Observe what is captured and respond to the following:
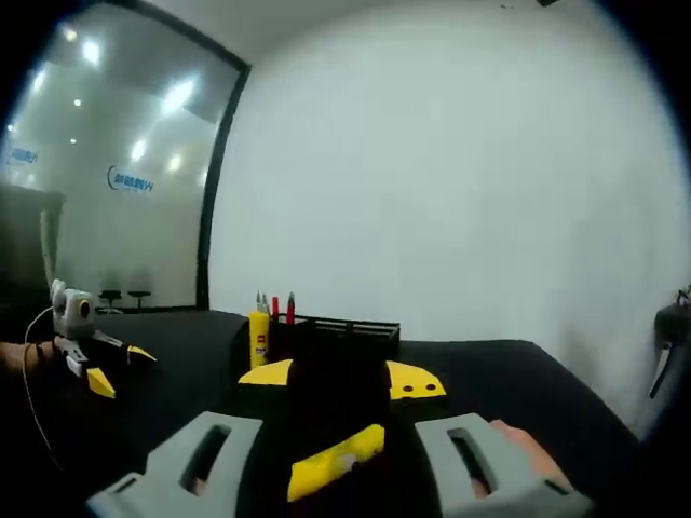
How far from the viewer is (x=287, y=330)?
0.315 m

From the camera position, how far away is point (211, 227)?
954 millimetres

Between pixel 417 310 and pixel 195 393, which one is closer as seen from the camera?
pixel 195 393

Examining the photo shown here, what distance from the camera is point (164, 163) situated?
0.725m

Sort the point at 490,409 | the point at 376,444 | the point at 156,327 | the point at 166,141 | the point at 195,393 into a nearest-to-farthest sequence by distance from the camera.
the point at 376,444 < the point at 490,409 < the point at 195,393 < the point at 156,327 < the point at 166,141

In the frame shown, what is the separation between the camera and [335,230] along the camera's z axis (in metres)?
0.675

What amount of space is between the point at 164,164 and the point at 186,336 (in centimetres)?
77.7

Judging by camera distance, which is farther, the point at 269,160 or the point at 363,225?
the point at 269,160

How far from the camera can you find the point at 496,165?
476 millimetres

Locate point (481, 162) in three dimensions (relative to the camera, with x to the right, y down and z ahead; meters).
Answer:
(0.370, -0.259, 0.496)

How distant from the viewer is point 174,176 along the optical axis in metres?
0.782

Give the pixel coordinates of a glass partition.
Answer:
(108, 161)

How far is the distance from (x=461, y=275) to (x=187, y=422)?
607mm

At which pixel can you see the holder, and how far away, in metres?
(346, 332), 0.298 metres

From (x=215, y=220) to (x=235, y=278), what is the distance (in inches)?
12.75

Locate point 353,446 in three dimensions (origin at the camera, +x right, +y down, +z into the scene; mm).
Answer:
(8, 155, 142)

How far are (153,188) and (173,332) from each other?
65.2 centimetres

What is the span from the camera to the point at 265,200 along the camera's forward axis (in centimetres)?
80.9

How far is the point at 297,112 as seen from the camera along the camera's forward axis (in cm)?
78.5
